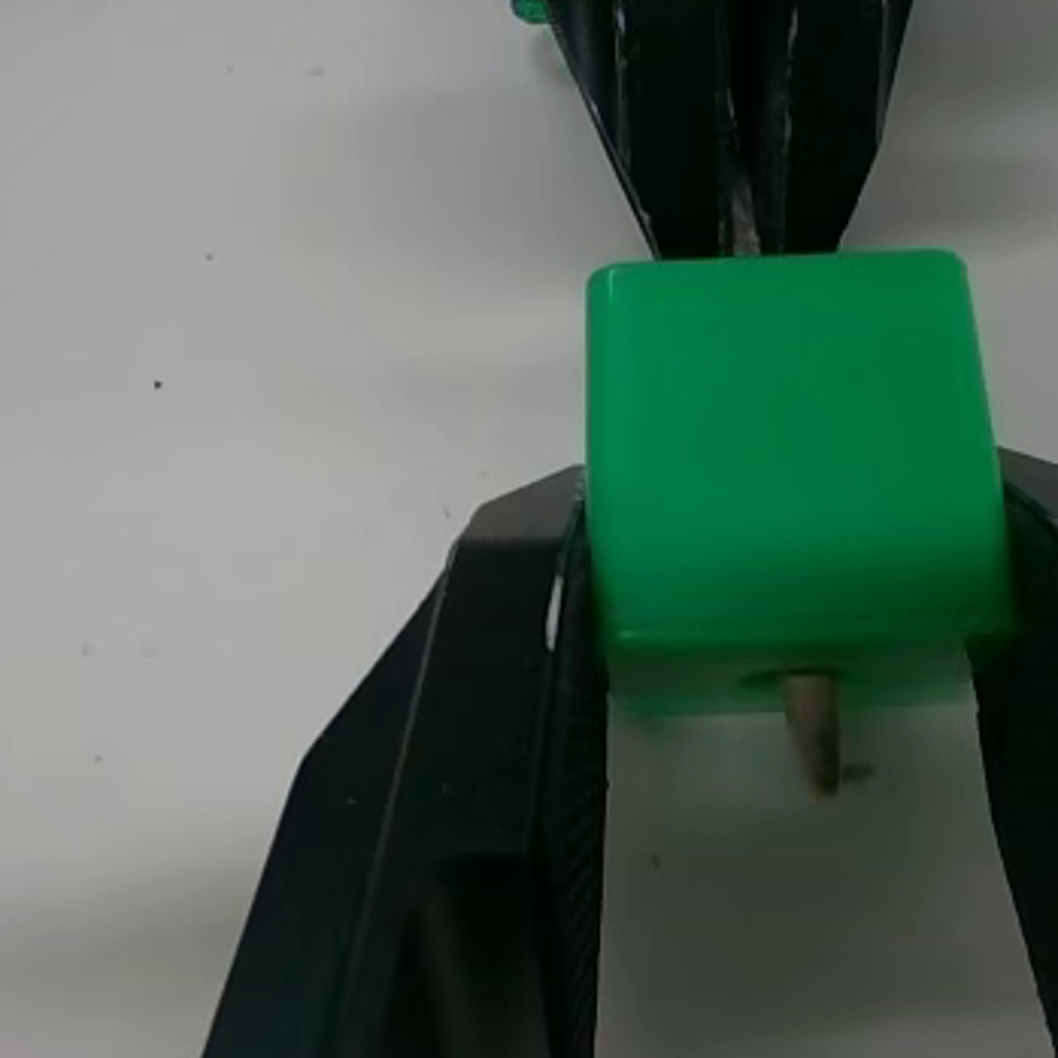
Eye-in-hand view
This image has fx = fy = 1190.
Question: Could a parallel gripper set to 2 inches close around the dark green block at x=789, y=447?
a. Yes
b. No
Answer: a. Yes

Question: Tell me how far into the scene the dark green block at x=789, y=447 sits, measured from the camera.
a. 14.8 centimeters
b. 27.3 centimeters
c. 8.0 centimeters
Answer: c. 8.0 centimeters

